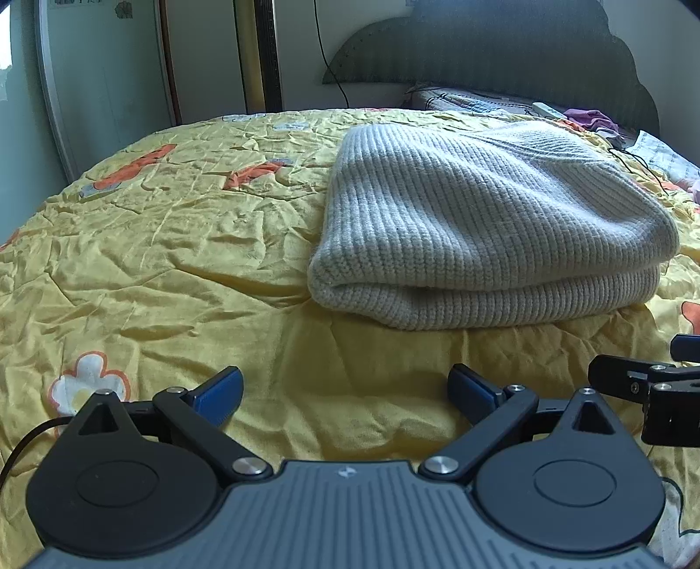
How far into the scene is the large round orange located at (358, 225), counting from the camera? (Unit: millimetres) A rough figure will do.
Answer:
not in the image
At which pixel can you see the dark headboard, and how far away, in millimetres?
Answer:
(503, 48), 1090 millimetres
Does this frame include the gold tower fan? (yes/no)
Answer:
no
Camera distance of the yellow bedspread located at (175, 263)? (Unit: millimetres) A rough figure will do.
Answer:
226
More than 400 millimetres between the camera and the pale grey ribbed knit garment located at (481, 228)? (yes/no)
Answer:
no
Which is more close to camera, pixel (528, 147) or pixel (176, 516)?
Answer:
pixel (176, 516)
